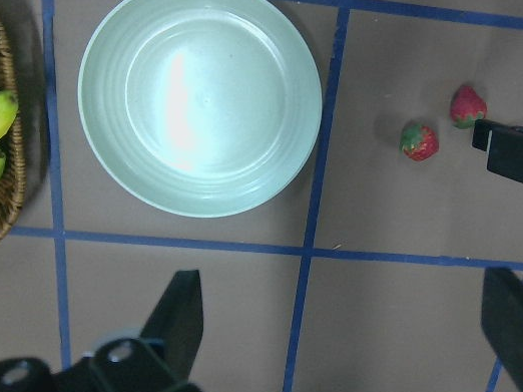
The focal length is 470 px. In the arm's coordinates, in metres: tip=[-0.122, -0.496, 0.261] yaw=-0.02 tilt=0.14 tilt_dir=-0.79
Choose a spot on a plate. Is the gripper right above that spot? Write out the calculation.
Plate: at (200, 98)
Spot straight below the gripper: (295, 121)
Gap right in the image ≈ -0.079 m
Gap up in the image ≈ 0.020 m
Image right, in the arm's axes = (cos(yaw), sin(yaw)) = (cos(-0.02), sin(-0.02)) = (1.000, -0.020)
Image up, in the arm's axes = (-sin(yaw), cos(yaw)) = (0.020, 1.000)
Move = gap right · image right + gap up · image up = -0.079 · (1.000, -0.020) + 0.020 · (0.020, 1.000) = (-0.079, 0.022) m
Goal = tip + move = (-0.122, -0.496) + (-0.079, 0.022) = (-0.201, -0.474) m
Distance to move = √((-0.079)² + 0.022²) = 0.082 m
Lined up (within 0.02 m)? 0.082 ≥ 0.02, so no
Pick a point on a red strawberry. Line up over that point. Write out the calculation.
Red strawberry: at (467, 105)
Spot straight below the gripper: (295, 121)
Gap right in the image ≈ 0.147 m
Gap up in the image ≈ 0.011 m
Image right, in the arm's axes = (cos(yaw), sin(yaw)) = (cos(-0.02), sin(-0.02)) = (1.000, -0.020)
Image up, in the arm's axes = (-sin(yaw), cos(yaw)) = (0.020, 1.000)
Move = gap right · image right + gap up · image up = 0.147 · (1.000, -0.020) + 0.011 · (0.020, 1.000) = (0.147, 0.008) m
Goal = tip + move = (-0.122, -0.496) + (0.147, 0.008) = (0.025, -0.488) m
Distance to move = √(0.147² + 0.008²) = 0.147 m
Already lined up (within 0.02 m)? 0.147 ≥ 0.02, so no
